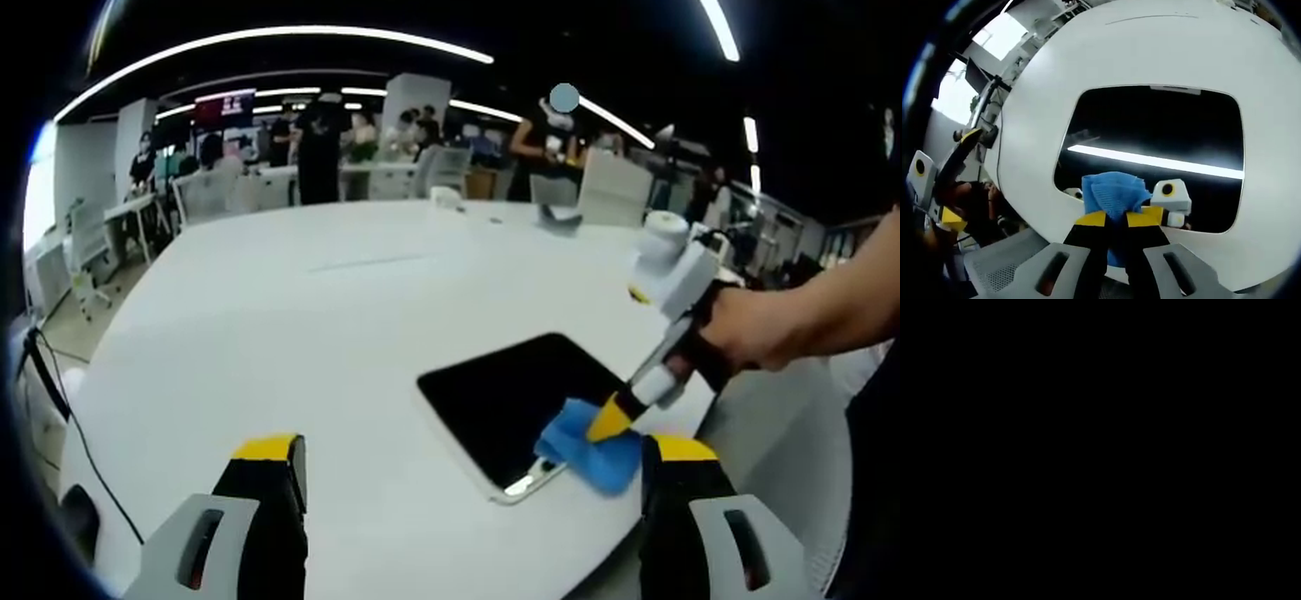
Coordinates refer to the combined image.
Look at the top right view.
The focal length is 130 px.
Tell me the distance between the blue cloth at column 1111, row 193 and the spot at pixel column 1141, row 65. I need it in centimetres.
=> 19.3 centimetres.
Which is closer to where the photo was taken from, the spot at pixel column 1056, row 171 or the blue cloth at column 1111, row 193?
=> The blue cloth at column 1111, row 193.
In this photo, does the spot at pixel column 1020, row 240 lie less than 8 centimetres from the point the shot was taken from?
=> No.
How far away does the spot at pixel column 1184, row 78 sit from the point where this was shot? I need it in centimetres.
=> 13.8 centimetres.
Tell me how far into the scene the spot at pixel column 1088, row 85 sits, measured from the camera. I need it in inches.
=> 8.5 inches.
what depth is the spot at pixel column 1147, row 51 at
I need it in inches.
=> 7.1 inches.
